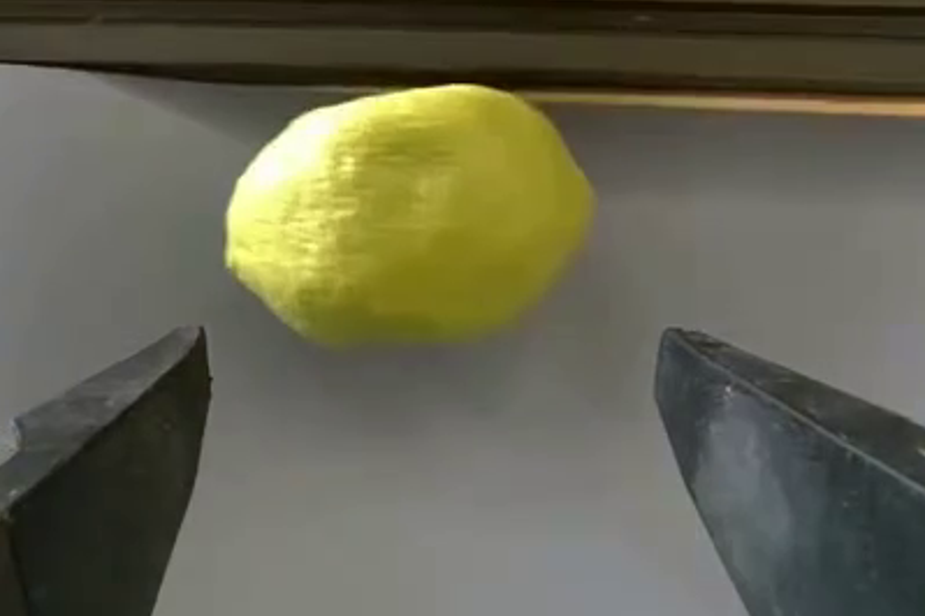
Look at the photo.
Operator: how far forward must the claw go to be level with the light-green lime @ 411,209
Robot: Roughly 0.4 in.
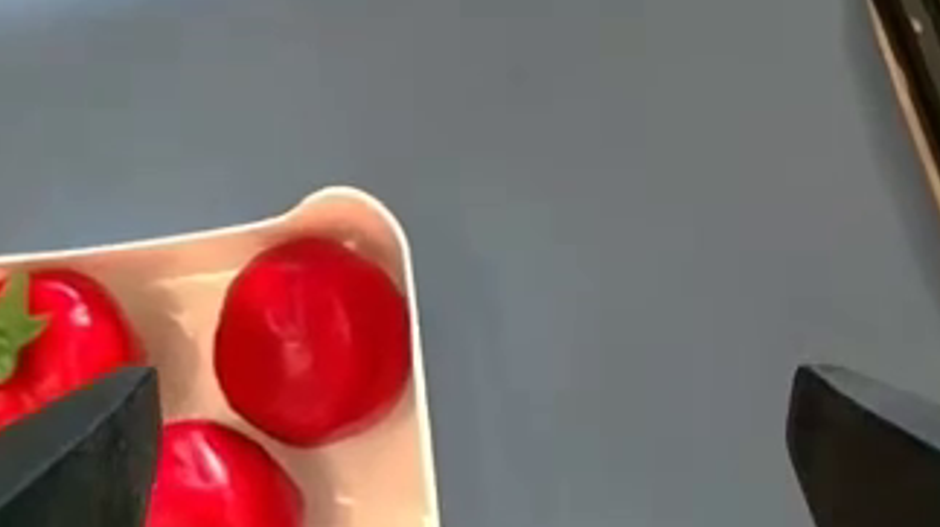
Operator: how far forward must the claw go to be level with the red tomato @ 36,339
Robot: Roughly 6.8 in.
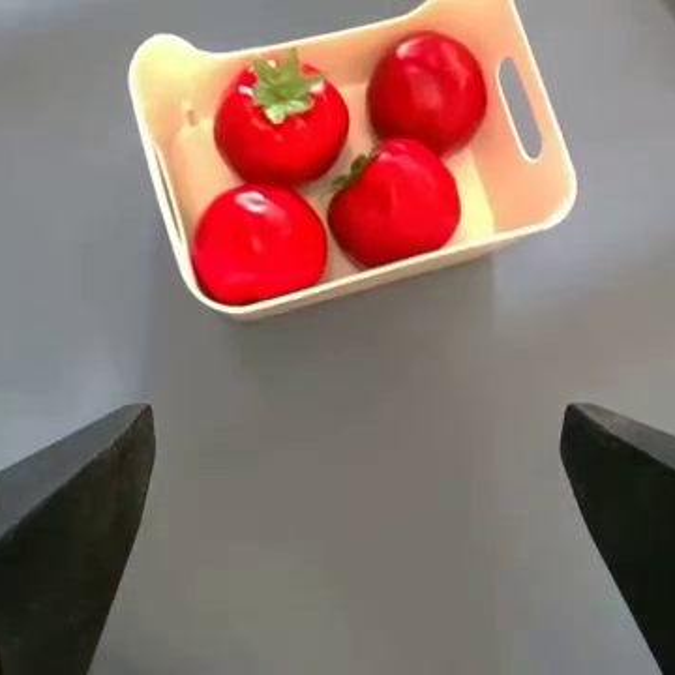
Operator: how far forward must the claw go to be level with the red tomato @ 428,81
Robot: Roughly 9.8 in.
